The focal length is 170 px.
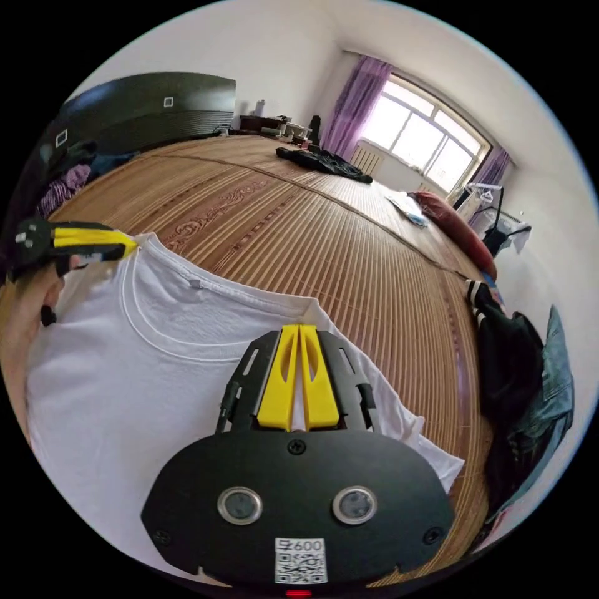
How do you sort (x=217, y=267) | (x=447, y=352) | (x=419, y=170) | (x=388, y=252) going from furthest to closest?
(x=419, y=170)
(x=388, y=252)
(x=447, y=352)
(x=217, y=267)

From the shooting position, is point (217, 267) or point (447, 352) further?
point (447, 352)

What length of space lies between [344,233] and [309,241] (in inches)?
4.21

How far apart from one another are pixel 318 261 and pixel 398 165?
4.30 m

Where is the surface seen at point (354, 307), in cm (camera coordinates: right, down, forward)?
(7.4, 0.4, 22.9)

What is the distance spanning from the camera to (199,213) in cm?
24.6

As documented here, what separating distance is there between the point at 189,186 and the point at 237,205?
15.1 centimetres

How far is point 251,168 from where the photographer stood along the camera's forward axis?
45.3 cm

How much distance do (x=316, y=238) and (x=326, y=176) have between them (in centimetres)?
53.6

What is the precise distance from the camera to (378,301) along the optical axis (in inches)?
9.97

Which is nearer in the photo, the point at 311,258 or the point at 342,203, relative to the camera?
the point at 311,258

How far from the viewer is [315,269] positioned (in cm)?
24.7

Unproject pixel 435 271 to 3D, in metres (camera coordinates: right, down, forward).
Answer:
(0.415, -0.103, 0.432)

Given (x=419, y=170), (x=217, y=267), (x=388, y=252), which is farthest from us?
(x=419, y=170)

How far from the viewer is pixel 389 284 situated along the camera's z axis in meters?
0.29

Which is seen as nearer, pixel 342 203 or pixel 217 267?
pixel 217 267

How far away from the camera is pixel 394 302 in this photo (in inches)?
10.54

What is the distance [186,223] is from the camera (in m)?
0.22

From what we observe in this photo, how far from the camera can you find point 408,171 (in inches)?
104.88

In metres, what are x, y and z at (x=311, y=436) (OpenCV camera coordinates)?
(0.004, 0.042, 0.047)

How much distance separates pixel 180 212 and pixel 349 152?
4.13 m

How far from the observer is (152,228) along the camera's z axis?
0.20 m

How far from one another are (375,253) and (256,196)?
0.934 feet
